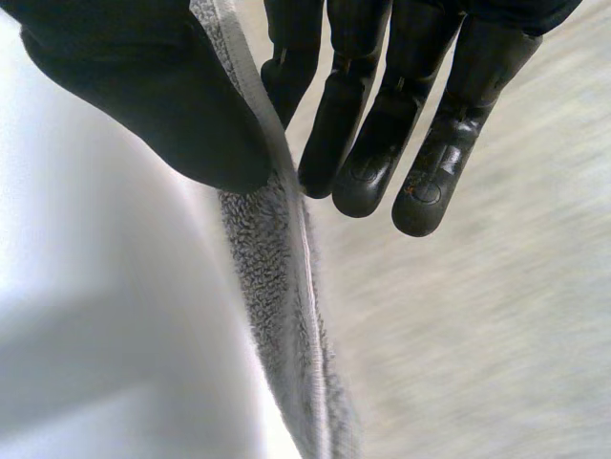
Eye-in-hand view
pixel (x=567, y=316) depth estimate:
541 mm
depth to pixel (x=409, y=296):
589 mm
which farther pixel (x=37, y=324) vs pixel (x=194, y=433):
Pixel (x=194, y=433)
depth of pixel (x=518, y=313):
555 mm
